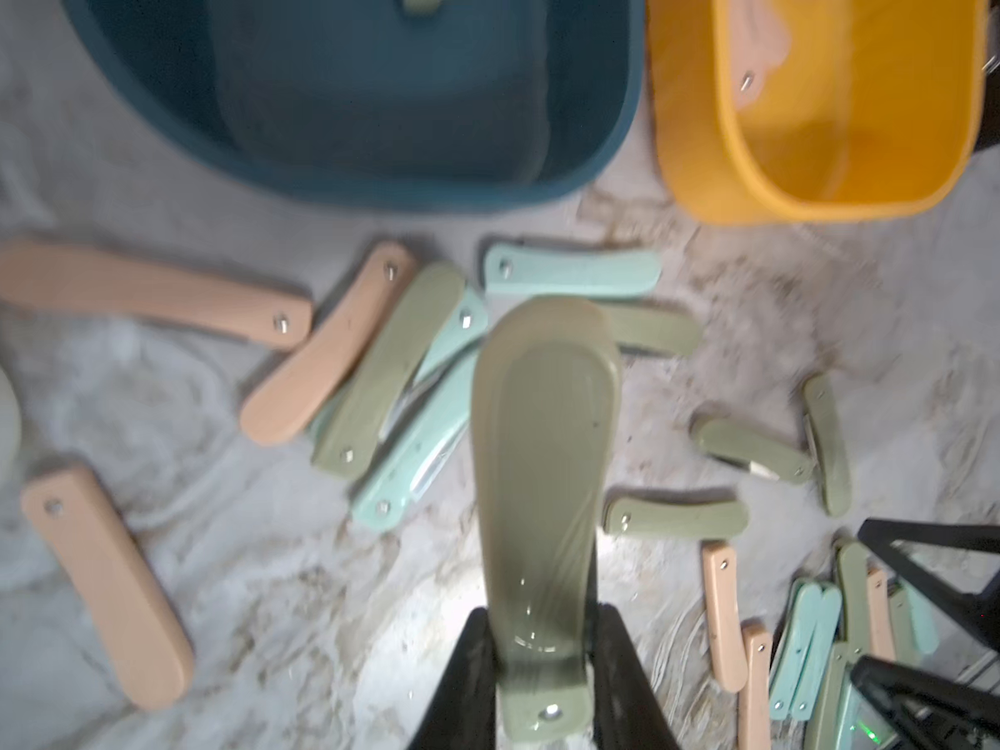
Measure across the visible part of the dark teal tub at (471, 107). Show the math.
Actual size ≈ 14.6 cm
Edges: (132, 105), (636, 105)
Size in the image = 636 - 132 = 504 px
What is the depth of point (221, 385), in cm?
17.5
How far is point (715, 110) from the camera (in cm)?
16.4
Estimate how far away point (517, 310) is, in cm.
6.2
